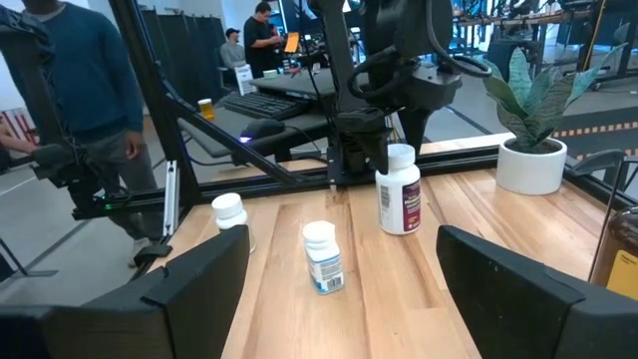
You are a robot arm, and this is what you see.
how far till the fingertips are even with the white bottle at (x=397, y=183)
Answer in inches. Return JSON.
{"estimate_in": 13}
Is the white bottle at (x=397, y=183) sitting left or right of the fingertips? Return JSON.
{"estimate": "right"}
